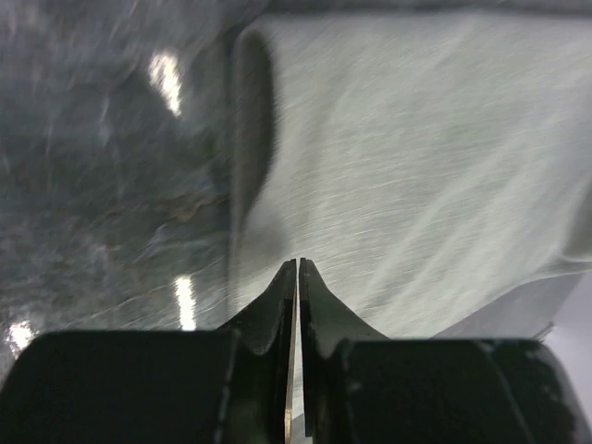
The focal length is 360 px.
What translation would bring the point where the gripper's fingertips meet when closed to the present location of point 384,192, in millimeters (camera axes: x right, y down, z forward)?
(40, -33, 18)

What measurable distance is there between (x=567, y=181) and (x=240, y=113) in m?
0.288

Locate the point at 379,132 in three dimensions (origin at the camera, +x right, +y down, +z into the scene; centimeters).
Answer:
(3.1, -3.6, 14.5)

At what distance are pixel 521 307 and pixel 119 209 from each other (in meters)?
0.508

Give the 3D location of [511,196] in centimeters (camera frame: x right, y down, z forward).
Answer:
(14.1, -1.8, 24.1)

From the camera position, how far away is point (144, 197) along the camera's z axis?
10.9 centimetres

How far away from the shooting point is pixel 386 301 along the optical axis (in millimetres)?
225

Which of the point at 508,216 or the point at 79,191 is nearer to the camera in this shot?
the point at 79,191

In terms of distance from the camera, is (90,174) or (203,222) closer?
(90,174)

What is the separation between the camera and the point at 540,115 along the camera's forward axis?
20.2 cm

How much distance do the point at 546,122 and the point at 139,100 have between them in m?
0.222

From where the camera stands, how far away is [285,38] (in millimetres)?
106

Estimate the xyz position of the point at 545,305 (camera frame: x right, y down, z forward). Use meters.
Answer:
(0.372, 0.125, 0.547)

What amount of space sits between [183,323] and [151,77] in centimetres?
9.6

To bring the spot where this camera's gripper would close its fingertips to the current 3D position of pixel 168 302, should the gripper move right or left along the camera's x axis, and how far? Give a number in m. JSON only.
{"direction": "left", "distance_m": 0.049}

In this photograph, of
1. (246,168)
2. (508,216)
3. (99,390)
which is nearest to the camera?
(99,390)

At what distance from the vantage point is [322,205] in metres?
0.149

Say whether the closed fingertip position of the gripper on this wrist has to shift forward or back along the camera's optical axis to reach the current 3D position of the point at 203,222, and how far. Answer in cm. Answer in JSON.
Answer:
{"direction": "back", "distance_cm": 2.4}

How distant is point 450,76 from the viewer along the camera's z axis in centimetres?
14.9

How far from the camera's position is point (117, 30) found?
0.084 meters

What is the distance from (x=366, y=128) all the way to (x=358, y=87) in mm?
18

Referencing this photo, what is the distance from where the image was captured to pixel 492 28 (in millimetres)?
146

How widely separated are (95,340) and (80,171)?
0.254ft

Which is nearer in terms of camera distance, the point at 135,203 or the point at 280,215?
the point at 135,203

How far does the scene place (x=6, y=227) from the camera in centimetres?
9.3

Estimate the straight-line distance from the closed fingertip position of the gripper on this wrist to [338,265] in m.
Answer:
0.035

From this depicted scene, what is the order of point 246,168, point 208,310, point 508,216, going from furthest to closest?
point 508,216 > point 208,310 > point 246,168
